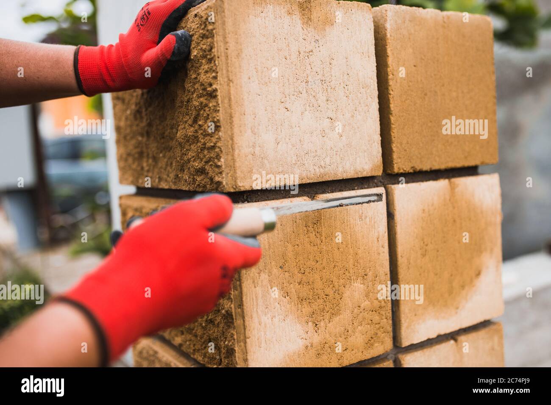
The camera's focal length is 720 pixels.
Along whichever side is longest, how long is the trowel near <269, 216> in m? 0.272 m
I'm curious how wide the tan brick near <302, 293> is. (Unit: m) 0.209 m
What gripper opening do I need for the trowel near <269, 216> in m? 0.022 m
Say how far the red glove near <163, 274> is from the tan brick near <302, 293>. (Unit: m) 0.238 m
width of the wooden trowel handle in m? 0.028 m
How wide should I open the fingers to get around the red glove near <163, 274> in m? 0.100 m
